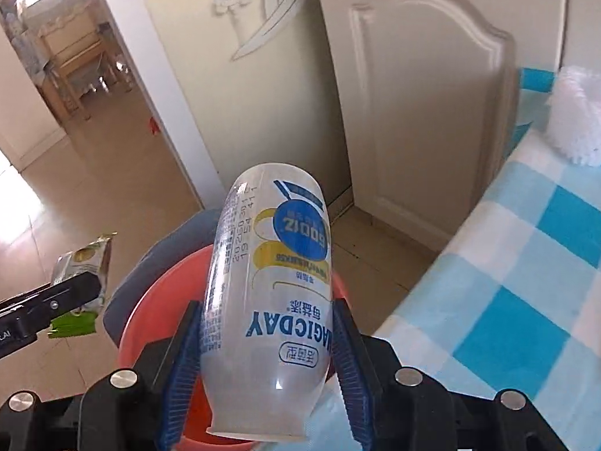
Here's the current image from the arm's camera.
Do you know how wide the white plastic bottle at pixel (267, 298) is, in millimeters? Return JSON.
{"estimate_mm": 39}
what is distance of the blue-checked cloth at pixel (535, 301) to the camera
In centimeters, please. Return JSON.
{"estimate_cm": 16.5}
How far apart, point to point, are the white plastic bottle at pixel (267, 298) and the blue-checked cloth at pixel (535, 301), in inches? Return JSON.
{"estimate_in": 6.8}
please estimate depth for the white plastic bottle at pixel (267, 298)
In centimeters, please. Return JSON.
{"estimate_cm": 10.0}
